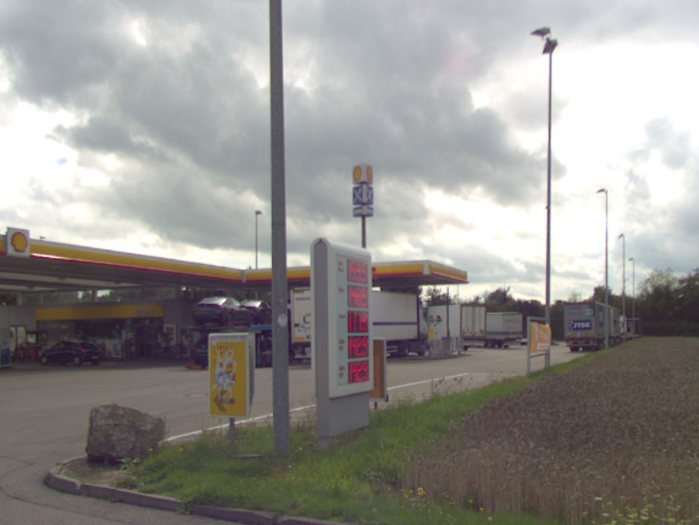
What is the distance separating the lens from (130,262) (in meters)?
39.7

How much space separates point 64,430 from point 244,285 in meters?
37.5

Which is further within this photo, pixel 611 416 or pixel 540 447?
pixel 611 416

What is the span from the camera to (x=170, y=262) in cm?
4300

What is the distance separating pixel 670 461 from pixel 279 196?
486 cm

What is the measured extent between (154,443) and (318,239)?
10.4ft

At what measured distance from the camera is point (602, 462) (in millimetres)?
7617

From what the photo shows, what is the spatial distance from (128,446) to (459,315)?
60501 millimetres

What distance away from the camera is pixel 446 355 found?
50.2 meters

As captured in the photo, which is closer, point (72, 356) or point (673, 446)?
point (673, 446)

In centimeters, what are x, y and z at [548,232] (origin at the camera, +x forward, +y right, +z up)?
(2930, 750, 106)

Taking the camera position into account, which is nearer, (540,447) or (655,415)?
(540,447)

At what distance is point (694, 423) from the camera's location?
28.4ft

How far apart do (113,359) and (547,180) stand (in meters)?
31.9

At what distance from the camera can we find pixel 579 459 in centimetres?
794

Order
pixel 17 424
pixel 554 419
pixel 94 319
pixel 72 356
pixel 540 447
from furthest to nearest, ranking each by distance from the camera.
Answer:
pixel 94 319, pixel 72 356, pixel 17 424, pixel 554 419, pixel 540 447

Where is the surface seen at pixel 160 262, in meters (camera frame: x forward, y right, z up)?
(42.17, -10.41, -0.04)

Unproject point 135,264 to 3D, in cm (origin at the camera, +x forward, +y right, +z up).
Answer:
(4005, -1120, -12)

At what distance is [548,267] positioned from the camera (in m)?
29.2

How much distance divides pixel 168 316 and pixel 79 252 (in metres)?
16.2

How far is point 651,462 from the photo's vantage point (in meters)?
7.13

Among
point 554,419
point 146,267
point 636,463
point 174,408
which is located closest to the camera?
point 636,463

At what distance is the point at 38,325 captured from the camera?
56.5 m
